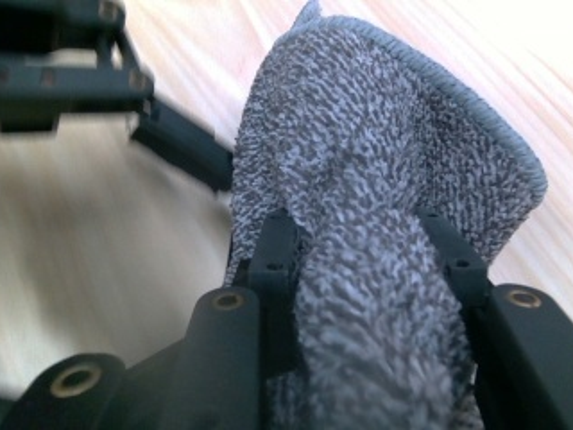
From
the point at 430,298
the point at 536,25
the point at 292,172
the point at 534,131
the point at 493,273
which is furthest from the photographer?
the point at 536,25

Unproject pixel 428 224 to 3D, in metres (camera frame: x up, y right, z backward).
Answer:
(-0.002, 0.031, -0.082)

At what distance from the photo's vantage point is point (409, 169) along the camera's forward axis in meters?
0.089

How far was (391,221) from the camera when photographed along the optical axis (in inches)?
3.01

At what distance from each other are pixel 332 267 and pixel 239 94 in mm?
138

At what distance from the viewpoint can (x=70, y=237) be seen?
0.165m

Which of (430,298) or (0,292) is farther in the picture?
(0,292)

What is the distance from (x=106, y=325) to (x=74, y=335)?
1.2 cm

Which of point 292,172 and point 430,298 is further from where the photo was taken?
point 292,172

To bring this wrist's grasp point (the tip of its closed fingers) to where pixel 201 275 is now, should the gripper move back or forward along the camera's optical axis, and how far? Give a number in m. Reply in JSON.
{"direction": "forward", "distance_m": 0.045}

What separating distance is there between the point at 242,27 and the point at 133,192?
0.329ft

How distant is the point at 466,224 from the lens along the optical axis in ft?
0.306

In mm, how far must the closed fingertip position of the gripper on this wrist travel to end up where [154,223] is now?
89

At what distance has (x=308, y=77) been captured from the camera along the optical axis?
0.303 feet

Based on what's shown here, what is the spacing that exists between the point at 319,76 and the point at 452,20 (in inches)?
5.79

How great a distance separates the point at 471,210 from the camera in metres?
0.093

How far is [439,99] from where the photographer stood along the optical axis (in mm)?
93

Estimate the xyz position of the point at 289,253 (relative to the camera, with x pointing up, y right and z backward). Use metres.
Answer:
(-0.007, 0.001, -0.074)

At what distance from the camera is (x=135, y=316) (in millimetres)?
152

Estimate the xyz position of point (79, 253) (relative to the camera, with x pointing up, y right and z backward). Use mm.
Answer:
(-16, -83, -163)

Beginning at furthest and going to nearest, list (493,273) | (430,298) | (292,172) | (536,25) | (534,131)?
(536,25), (534,131), (493,273), (292,172), (430,298)

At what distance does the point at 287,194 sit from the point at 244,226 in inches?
0.68

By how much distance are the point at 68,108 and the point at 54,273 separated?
0.244 feet

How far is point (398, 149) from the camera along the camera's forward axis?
3.44 inches

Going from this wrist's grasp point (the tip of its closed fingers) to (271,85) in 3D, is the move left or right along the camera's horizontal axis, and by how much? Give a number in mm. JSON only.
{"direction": "left", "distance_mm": 21}

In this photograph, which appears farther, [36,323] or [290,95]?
[36,323]

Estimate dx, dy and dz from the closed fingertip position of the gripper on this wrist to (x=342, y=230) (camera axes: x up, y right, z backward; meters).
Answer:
(0.003, -0.007, 0.037)
